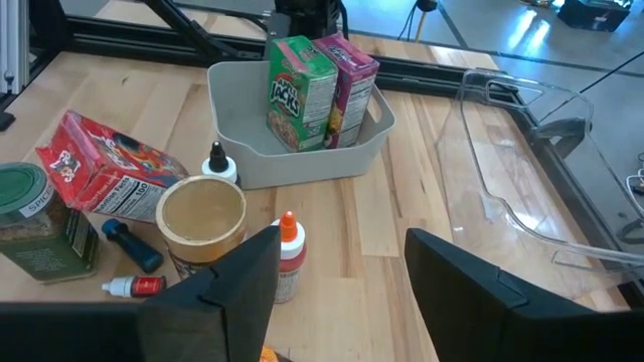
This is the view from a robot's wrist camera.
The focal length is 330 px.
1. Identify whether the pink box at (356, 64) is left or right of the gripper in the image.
For the pink box at (356, 64), it's right.
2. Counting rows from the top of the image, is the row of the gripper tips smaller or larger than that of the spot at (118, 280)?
The row number is smaller for the gripper tips.
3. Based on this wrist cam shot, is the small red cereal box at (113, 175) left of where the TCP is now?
Yes.
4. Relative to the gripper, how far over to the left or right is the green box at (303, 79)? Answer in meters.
0.027 meters to the left or so.
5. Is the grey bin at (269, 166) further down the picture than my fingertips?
No.
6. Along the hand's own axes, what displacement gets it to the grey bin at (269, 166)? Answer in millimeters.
In the end effector's own frame, reaching the grey bin at (269, 166) takes a move of 65 millimeters to the left, 52 millimeters down and 240 millimeters forward.
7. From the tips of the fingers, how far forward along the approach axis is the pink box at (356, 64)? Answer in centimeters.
27.5 centimeters forward.
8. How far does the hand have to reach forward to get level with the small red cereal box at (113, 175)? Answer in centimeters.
About 11.5 centimeters, forward only.
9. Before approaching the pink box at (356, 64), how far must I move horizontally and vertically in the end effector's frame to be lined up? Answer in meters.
The in-plane displacement from the gripper axis to the pink box at (356, 64) amounts to 0.029 meters to the right and 0.051 meters up.
